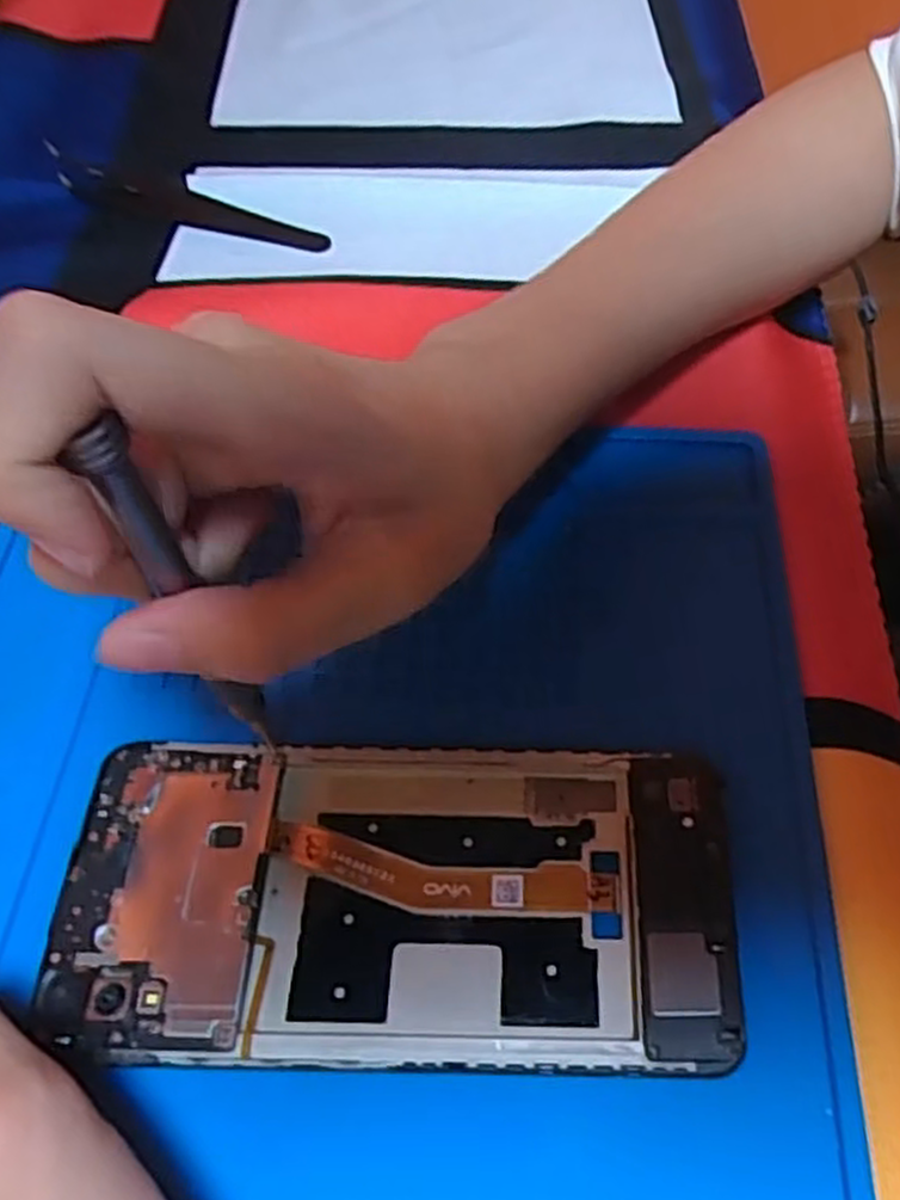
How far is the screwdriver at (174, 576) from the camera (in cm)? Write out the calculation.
Opposite edges: (99, 416), (275, 756)
True size across the line of sight ≈ 7.7 cm
Size in pixels = √((275 - 99)² + (756 - 416)²) = 383 px
Focal length ≈ 890 px
Distance = focal length · true size / size in pixels = 890 · 7.7 / 383 = 17.9 cm
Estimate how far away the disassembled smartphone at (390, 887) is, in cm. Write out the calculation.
Opposite edges: (58, 904), (735, 917)
True size across the line of sight ≈ 15.4 cm
Size in pixels = √((735 - 58)² + (917 - 904)²) = 677 px
Distance = focal length · true size / size in pixels = 890 · 15.4 / 677 = 20.2 cm
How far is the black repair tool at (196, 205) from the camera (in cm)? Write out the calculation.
Opposite edges: (56, 169), (328, 249)
True size across the line of sight ≈ 11.0 cm
Size in pixels = √((328 - 56)² + (249 - 169)²) = 284 px
Distance = focal length · true size / size in pixels = 890 · 11.0 / 284 = 34.5 cm
